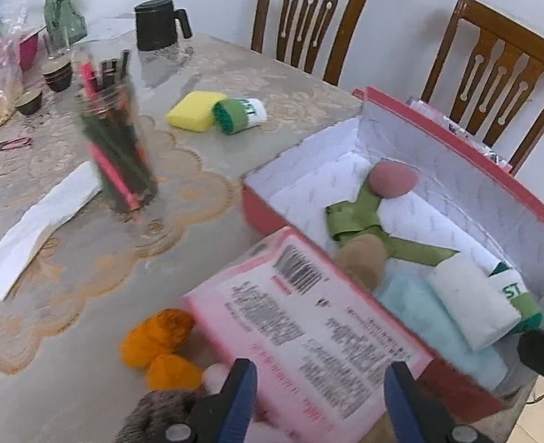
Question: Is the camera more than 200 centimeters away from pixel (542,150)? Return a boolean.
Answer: false

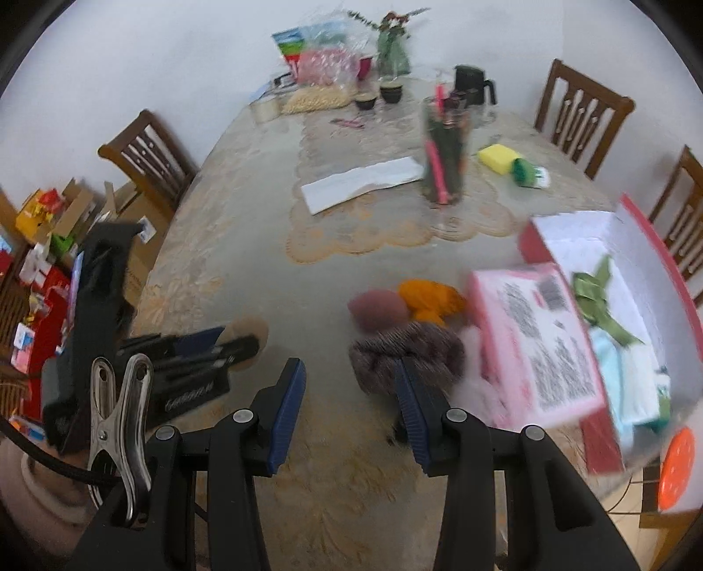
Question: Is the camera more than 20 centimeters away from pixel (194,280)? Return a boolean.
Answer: true

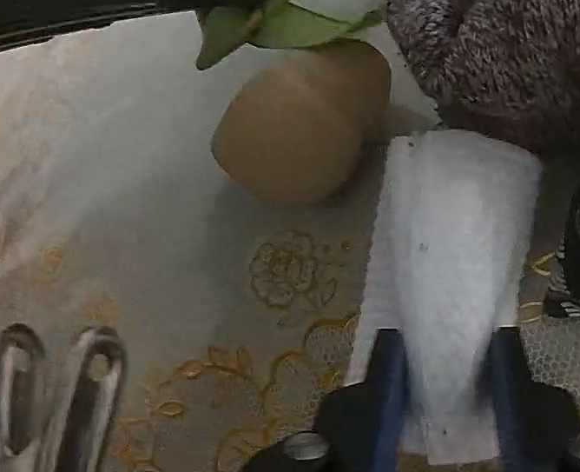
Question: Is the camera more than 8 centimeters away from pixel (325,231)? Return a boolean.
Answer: true

